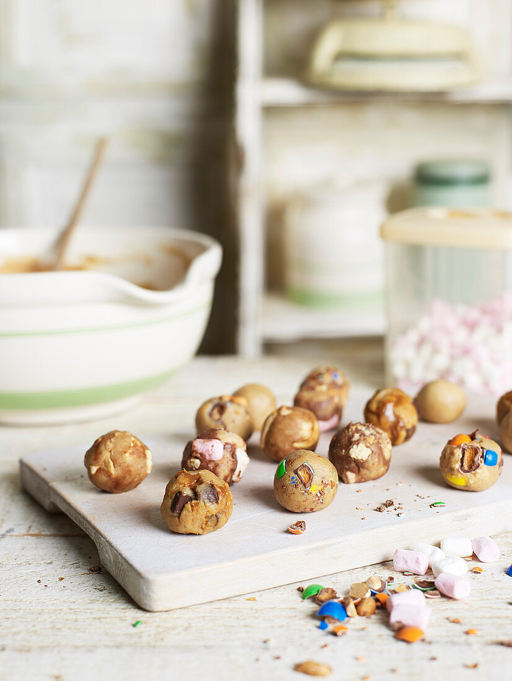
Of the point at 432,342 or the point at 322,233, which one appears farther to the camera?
the point at 322,233

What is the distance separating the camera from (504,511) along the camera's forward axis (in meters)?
0.61

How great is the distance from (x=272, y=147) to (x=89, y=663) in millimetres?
1043

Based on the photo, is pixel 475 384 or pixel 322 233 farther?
pixel 322 233

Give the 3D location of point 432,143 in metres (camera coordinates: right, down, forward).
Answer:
(0.31, -0.34, 1.37)

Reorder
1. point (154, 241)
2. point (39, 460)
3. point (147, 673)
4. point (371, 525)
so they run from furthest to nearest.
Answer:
point (154, 241) > point (39, 460) > point (371, 525) > point (147, 673)

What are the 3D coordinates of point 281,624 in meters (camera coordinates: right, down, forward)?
(0.02, 0.18, 0.50)

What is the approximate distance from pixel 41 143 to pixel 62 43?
17 centimetres

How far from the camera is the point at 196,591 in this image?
20.3 inches

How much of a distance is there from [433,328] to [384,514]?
450mm

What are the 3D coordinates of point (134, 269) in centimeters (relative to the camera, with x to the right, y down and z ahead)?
(-16, -9, 105)

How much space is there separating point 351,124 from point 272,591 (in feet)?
3.24

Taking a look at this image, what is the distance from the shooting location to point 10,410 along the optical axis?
85 centimetres

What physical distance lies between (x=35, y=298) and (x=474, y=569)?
1.56 feet

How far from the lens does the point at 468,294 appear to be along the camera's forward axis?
99 cm

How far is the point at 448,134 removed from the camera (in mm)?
1363

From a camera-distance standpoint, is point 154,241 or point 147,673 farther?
point 154,241

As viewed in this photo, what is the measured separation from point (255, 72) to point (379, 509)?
67 cm

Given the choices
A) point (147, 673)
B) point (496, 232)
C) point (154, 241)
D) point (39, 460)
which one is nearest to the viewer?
point (147, 673)

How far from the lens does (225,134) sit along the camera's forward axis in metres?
1.39

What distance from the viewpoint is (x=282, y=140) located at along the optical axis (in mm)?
1356

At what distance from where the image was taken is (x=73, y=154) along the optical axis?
55.3 inches

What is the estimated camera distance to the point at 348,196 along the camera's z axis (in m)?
1.20
